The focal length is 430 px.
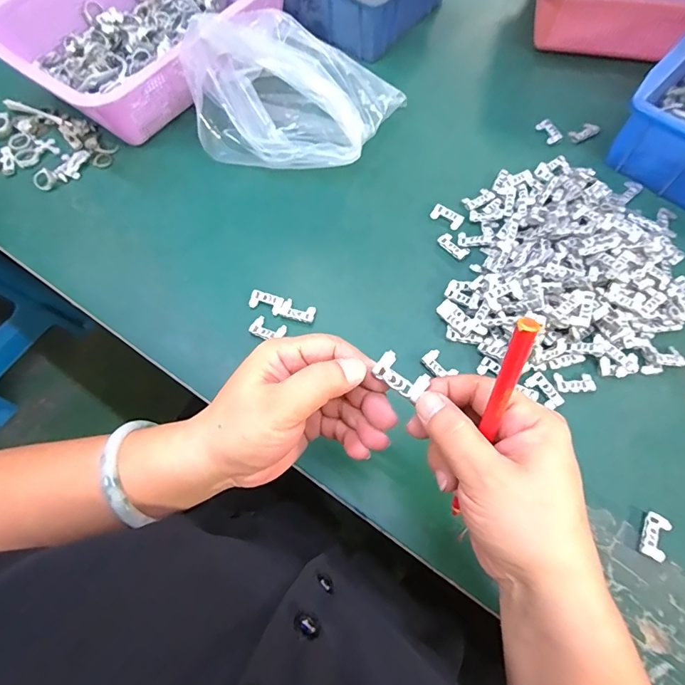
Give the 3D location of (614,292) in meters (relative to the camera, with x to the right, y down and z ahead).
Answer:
(0.221, -0.041, 0.351)

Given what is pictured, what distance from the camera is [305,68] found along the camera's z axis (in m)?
0.39

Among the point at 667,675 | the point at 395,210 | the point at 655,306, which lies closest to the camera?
the point at 667,675

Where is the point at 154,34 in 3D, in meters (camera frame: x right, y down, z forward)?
(-0.221, -0.362, 0.500)

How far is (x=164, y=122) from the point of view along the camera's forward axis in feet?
1.54

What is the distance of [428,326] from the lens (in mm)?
373

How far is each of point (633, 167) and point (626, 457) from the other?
0.933 ft

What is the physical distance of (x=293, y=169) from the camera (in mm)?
440

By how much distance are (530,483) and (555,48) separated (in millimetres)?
525

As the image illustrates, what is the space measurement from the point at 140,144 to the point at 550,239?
43.2 centimetres

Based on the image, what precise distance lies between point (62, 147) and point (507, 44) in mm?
534

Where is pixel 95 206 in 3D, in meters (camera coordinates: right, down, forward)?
(-0.255, -0.141, 0.439)

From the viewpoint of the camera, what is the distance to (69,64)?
0.47 m

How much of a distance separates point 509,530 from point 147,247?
390mm

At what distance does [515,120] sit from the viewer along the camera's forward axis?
47.7 cm

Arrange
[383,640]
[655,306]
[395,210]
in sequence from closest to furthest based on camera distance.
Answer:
[383,640] < [655,306] < [395,210]

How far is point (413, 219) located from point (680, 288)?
240 millimetres

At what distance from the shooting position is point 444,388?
0.773 ft

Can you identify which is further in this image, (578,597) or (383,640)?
(383,640)

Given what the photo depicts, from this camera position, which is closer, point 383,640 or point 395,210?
point 383,640

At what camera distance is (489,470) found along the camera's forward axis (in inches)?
7.84

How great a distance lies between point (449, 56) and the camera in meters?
0.52

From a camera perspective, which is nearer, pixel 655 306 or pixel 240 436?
pixel 240 436
